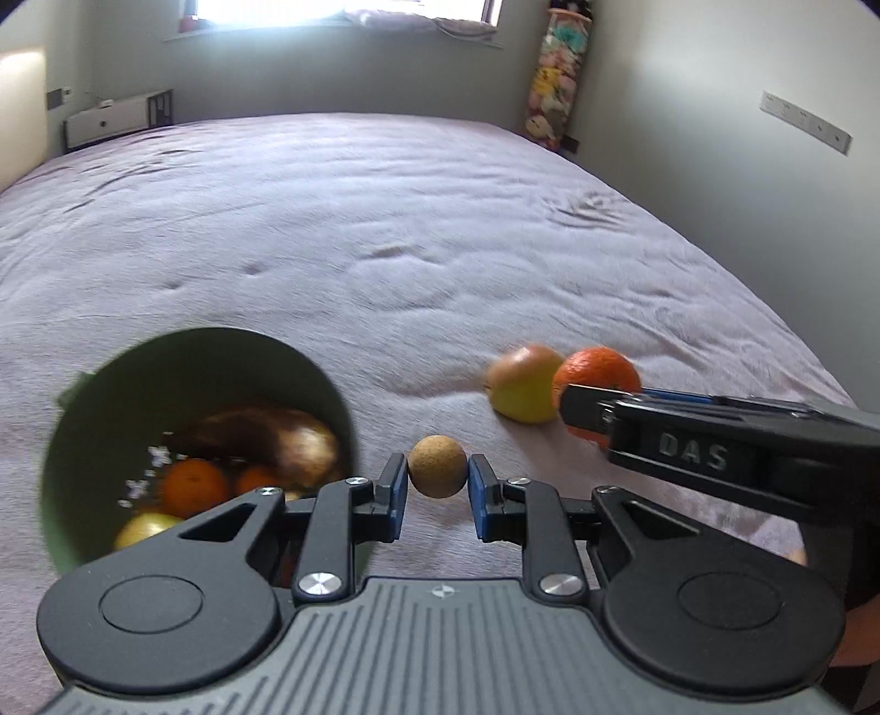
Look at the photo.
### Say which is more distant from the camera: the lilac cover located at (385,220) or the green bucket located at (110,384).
the lilac cover

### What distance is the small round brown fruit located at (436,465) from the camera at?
13.7 centimeters

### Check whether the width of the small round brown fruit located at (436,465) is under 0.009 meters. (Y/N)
N

